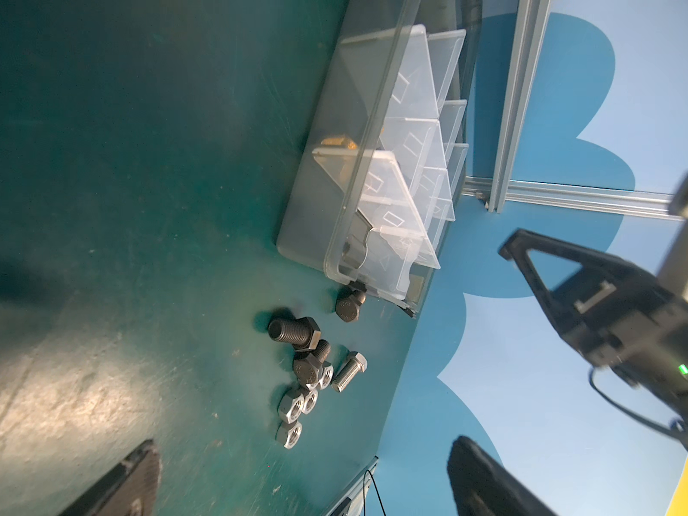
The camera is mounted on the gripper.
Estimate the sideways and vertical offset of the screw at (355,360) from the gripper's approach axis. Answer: It's 5.9 centimeters right and 15.9 centimeters down in the gripper's frame.
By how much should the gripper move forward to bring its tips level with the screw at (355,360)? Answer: The screw at (355,360): 20.1 centimeters.
